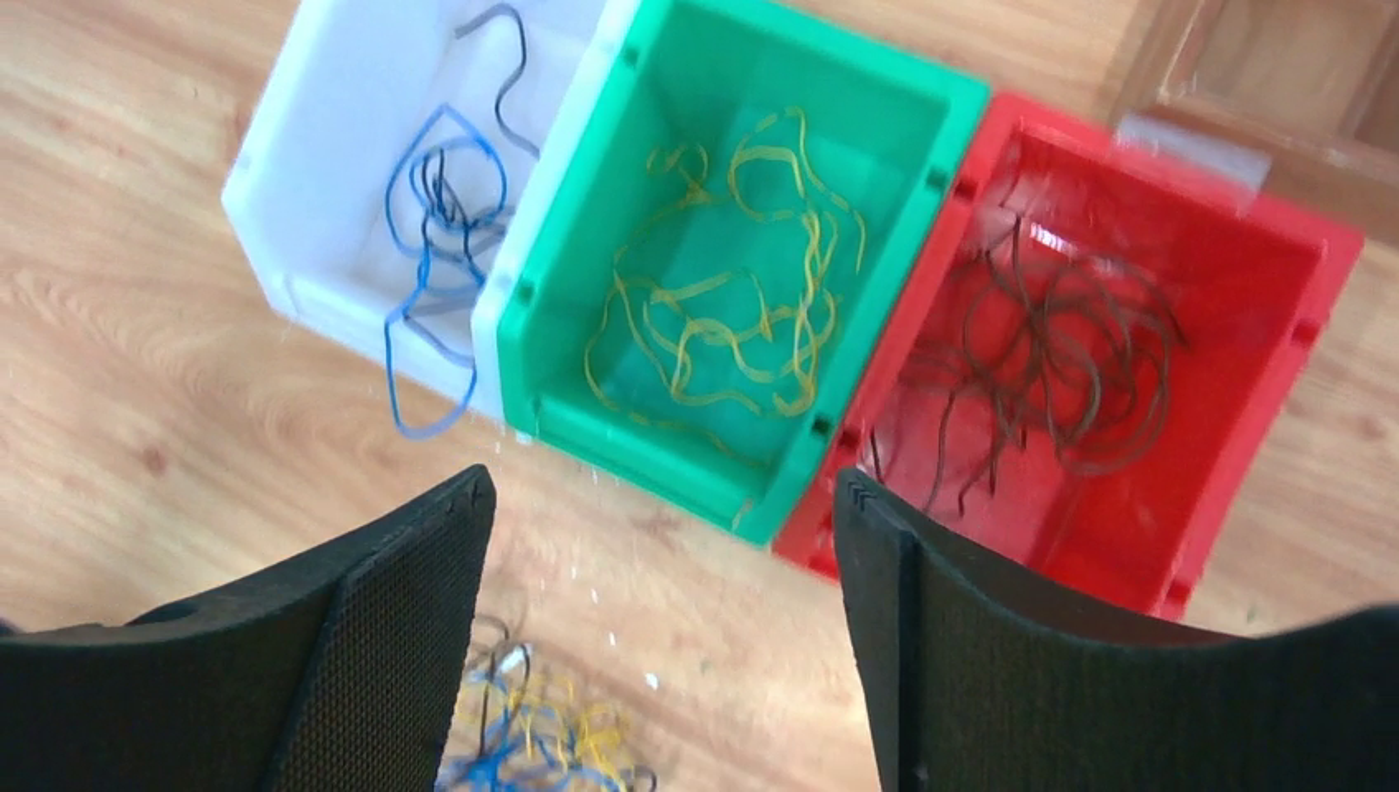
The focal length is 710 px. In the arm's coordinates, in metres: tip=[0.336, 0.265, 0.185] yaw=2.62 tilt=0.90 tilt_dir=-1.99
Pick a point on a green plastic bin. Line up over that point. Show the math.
Green plastic bin: at (726, 61)
Spot straight below the gripper: (725, 448)
Offset right in the image ≈ 0.003 m
Offset up in the image ≈ 0.148 m
Image right, in the arm's axes = (cos(yaw), sin(yaw)) = (cos(2.62), sin(2.62)) = (-0.867, 0.498)
Image up, in the arm's axes = (-sin(yaw), cos(yaw)) = (-0.498, -0.867)
Move = offset right · image right + offset up · image up = 0.003 · (-0.867, 0.498) + 0.148 · (-0.498, -0.867) = (-0.076, -0.127) m
Goal = tip + move = (0.336, 0.265) + (-0.076, -0.127) = (0.260, 0.138) m
Length of the move = √((-0.076)² + (-0.127)²) = 0.148 m
Lined up to begin with (within 0.02 m)? 0.148 ≥ 0.02, so no
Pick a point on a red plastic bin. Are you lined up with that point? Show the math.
Red plastic bin: at (1246, 259)
Spot straight below the gripper: (725, 448)
Offset right in the image ≈ 0.175 m
Offset up in the image ≈ 0.066 m
Image right, in the arm's axes = (cos(yaw), sin(yaw)) = (cos(2.62), sin(2.62)) = (-0.867, 0.498)
Image up, in the arm's axes = (-sin(yaw), cos(yaw)) = (-0.498, -0.867)
Move = offset right · image right + offset up · image up = 0.175 · (-0.867, 0.498) + 0.066 · (-0.498, -0.867) = (-0.185, 0.030) m
Goal = tip + move = (0.336, 0.265) + (-0.185, 0.030) = (0.151, 0.295) m
Length of the move = √((-0.185)² + 0.030²) = 0.187 m
Lined up (within 0.02 m)? 0.187 ≥ 0.02, so no
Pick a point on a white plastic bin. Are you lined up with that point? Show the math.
White plastic bin: at (376, 61)
Spot straight below the gripper: (725, 448)
Offset right in the image ≈ -0.148 m
Offset up in the image ≈ 0.165 m
Image right, in the arm's axes = (cos(yaw), sin(yaw)) = (cos(2.62), sin(2.62)) = (-0.867, 0.498)
Image up, in the arm's axes = (-sin(yaw), cos(yaw)) = (-0.498, -0.867)
Move = offset right · image right + offset up · image up = -0.148 · (-0.867, 0.498) + 0.165 · (-0.498, -0.867) = (0.046, -0.217) m
Goal = tip + move = (0.336, 0.265) + (0.046, -0.217) = (0.382, 0.048) m
Length of the move = √(0.046² + (-0.217)²) = 0.222 m
Lined up (within 0.02 m)? 0.222 ≥ 0.02, so no
